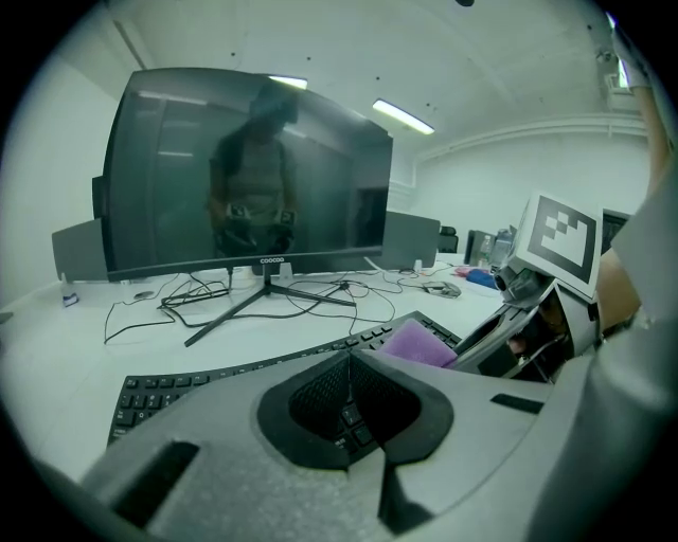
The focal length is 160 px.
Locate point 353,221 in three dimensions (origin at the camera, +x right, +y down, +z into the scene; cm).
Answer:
(2.3, -11.8, 37.4)

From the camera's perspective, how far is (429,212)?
3.276 meters

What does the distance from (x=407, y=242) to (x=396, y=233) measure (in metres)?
0.071

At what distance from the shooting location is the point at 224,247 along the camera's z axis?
0.227 meters

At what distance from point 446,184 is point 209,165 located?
3888mm

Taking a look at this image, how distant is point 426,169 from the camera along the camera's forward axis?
3108 millimetres

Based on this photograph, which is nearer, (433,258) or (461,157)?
(433,258)

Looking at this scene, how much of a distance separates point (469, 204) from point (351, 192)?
11.003ft

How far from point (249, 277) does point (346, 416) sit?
1.600 feet

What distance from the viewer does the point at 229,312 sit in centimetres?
25.5

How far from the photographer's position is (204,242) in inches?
8.11

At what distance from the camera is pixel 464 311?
341 mm

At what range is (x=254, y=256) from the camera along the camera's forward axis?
263 mm

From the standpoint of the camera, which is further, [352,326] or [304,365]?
[352,326]

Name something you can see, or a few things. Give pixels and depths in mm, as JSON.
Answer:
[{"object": "monitor", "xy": [249, 175], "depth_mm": 216}]

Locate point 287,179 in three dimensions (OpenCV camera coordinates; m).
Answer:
(-0.101, -0.165, 0.256)

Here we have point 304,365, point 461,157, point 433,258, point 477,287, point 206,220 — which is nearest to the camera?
point 304,365

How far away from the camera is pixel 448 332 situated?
0.722 ft
